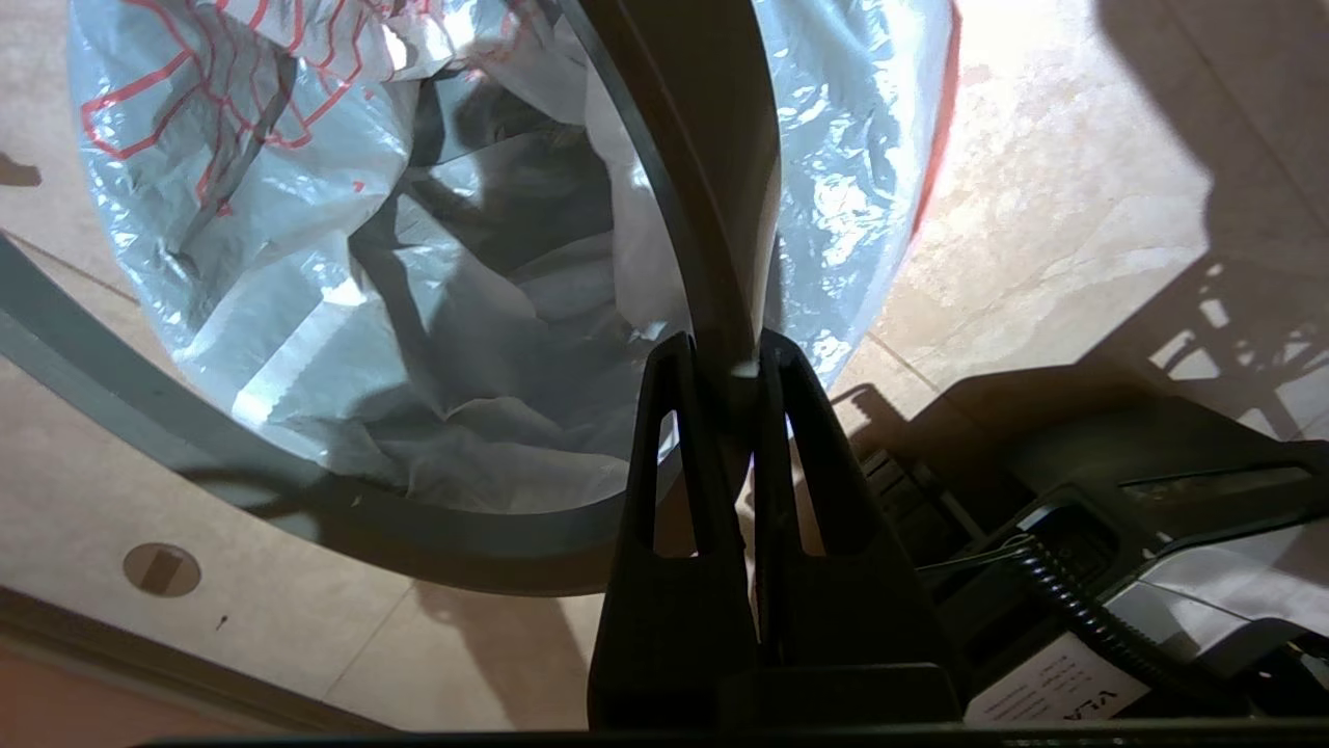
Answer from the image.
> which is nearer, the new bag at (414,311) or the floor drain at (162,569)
new bag
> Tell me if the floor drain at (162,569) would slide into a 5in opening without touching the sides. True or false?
true
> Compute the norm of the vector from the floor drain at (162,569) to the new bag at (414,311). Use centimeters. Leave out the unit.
48.0
